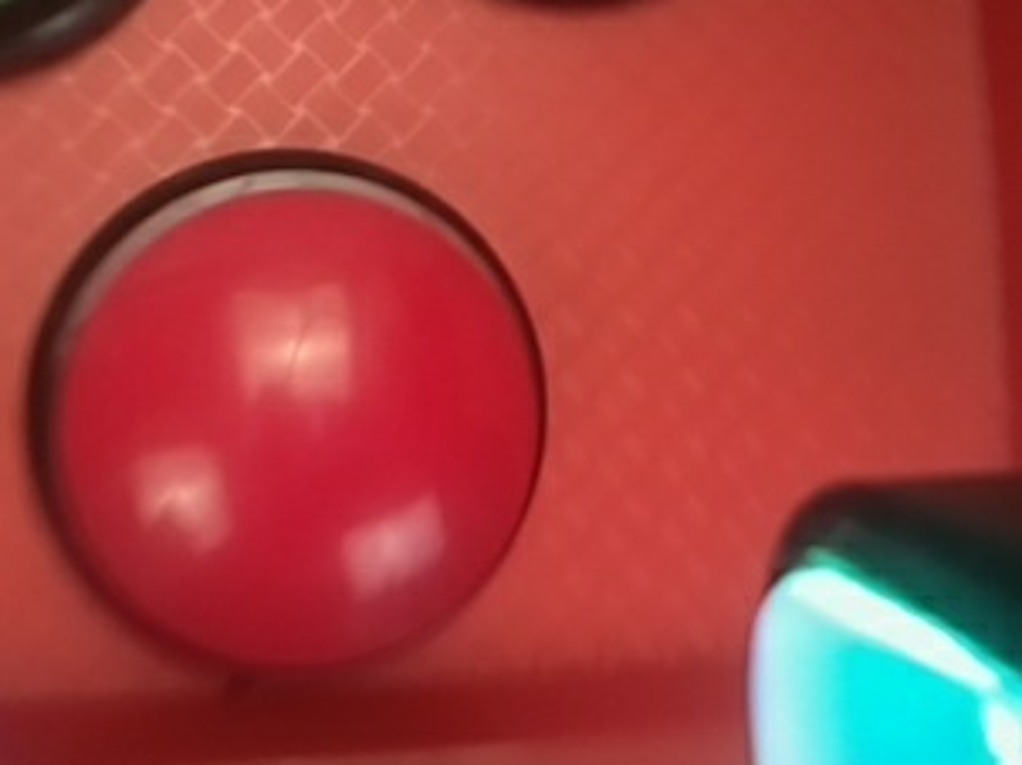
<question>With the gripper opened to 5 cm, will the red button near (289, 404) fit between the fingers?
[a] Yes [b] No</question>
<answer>b</answer>
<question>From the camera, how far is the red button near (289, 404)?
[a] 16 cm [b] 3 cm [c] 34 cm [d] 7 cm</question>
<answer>a</answer>
